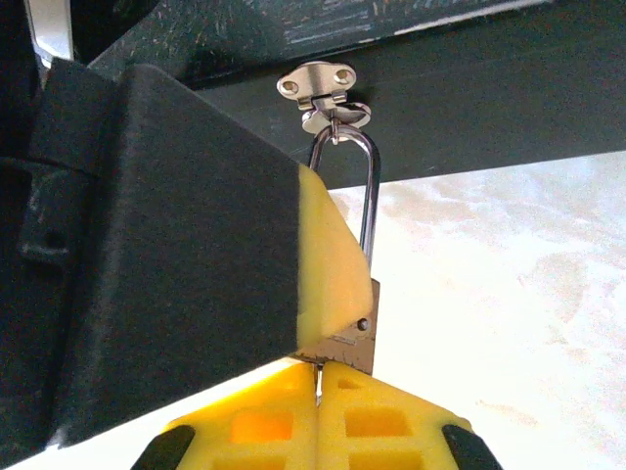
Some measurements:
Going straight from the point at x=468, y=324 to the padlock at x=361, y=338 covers 7.2 centimetres.
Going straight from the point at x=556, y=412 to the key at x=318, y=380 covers 10.1 centimetres.
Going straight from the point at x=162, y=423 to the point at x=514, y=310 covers 16.0 centimetres.
